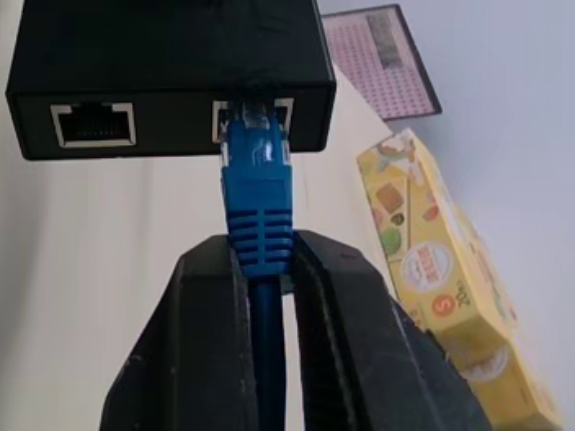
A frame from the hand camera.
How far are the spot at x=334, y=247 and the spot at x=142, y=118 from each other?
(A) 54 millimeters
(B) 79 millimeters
A
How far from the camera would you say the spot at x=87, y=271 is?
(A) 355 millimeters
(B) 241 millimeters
B
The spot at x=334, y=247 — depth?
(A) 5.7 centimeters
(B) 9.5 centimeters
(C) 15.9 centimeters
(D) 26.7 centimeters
B
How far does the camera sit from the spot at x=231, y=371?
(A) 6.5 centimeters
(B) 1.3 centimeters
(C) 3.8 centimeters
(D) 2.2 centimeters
A
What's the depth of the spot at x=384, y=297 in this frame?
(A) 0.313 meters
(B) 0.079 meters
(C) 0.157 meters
B
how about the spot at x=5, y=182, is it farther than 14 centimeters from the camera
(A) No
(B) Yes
B
